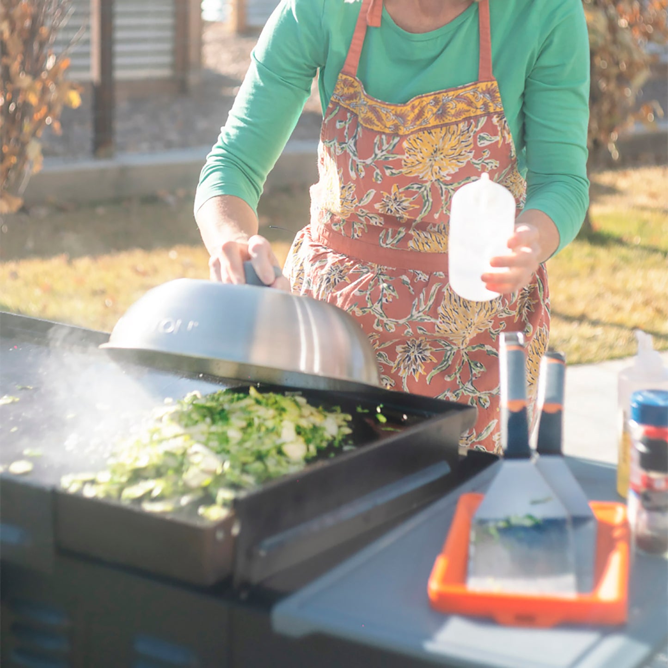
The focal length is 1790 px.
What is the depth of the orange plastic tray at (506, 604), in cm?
214.6
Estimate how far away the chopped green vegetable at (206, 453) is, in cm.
238.3
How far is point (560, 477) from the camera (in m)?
2.326
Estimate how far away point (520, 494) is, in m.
2.291
